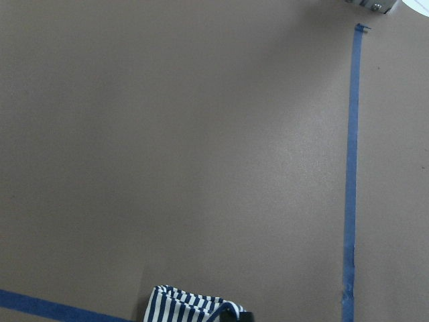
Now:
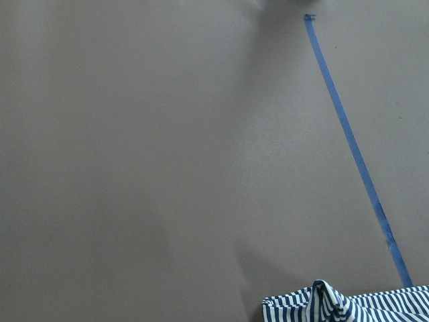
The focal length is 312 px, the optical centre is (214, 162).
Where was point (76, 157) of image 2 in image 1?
[53, 70]
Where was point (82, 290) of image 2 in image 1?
out of view
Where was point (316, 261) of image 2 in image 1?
[248, 276]
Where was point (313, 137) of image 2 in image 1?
[308, 148]
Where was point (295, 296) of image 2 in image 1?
[202, 301]
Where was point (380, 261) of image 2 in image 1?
[324, 311]
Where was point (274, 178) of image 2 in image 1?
[243, 171]
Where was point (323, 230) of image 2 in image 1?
[272, 247]
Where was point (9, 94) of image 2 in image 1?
out of view
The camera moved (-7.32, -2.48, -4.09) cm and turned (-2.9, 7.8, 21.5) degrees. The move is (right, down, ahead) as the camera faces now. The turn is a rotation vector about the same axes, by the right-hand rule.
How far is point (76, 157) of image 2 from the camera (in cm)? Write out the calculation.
Same point in image 1: (53, 70)
Lens distortion: small
Without the rotation = (53, 70) rotated by (2.9, -7.8, -21.5) degrees = (-36, 125)
Parallax in x = -36 − 76 = -112 px
Pixels from centre = -36 − 214 = -250 px
Depth = (focal length × move right − pixels from centre × move ahead) / parallax = (312 × (-7.32) − (-250) × (-4.09)) / (-112) = (-2283.84 − 1022.5) / (-112) = -3306.34 / (-112) = 29.5 cm
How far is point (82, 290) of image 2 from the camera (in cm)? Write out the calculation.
Same point in image 1: out of view, so can't triangulate
Depth ≈ 25.3 cm
